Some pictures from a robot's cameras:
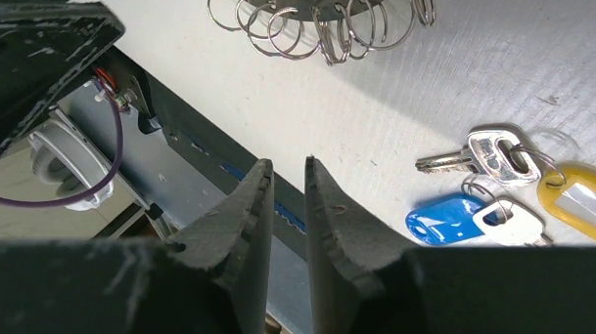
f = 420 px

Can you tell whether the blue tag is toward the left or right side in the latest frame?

right

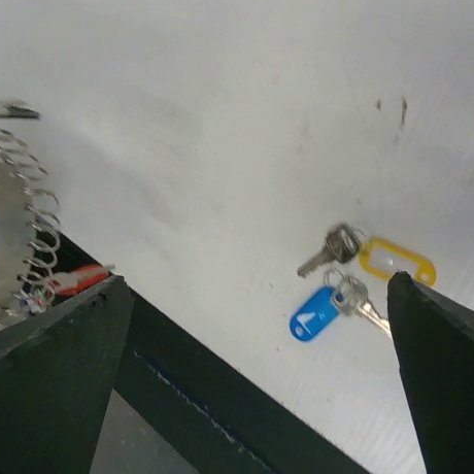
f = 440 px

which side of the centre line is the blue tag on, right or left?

right

